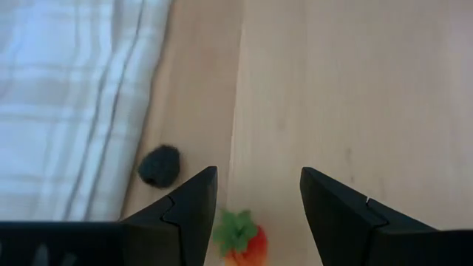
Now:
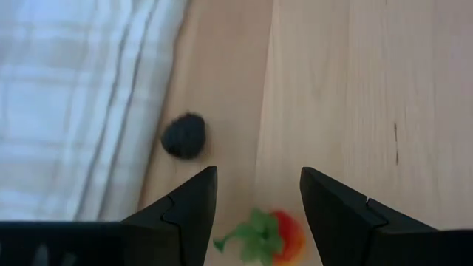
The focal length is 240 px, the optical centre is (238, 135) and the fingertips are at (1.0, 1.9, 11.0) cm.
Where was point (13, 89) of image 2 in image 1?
out of view
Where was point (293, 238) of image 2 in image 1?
[259, 246]
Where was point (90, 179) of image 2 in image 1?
[70, 208]
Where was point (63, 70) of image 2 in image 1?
[44, 107]
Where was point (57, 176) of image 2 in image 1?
[36, 209]
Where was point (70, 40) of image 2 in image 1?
[52, 79]
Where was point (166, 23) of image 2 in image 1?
[143, 62]
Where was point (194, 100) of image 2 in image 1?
[169, 134]
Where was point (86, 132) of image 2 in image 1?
[66, 166]
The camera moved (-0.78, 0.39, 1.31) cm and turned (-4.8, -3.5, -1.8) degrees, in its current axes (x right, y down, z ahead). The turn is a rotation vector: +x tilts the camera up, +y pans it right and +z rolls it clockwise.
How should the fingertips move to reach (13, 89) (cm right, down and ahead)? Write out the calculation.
Same point in image 1: out of view, so can't triangulate
Depth by eye ≈ 12.1 cm
Right of the camera ≈ -11.5 cm
Down from the camera ≈ -2.3 cm
Offset = (right, down, depth) − fingertips = (-11.5, -2.3, 12.1) − (1.0, 1.9, 11.0) = (-12.5, -4.2, 1.1) cm
Would the fingertips close on that exact spot? no
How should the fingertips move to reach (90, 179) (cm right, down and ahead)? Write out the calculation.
Same point in image 1: (70, 208)
Lens distortion: small
With the camera's turn undone = (70, 208) rotated by (4.8, 3.5, 1.8) degrees = (92, 179)
Disparity in x = 92 − 90 = 2 px, too small to triangulate
Depth by eye ≈ 10.8 cm
Right of the camera = (x − centre x) × depth / focal length = (90 − 238) × 10.8 / 240 = -6.7 cm
Down from the camera = (y − centre y) × depth / focal length = (179 − 135) × 10.8 / 240 = 2.0 cm
Offset = (right, down, depth) − fingertips = (-6.7, 2.0, 10.8) − (1.0, 1.9, 11.0) = (-7.7, 0.1, -0.2) cm
Would the fingertips close on that exact spot? no
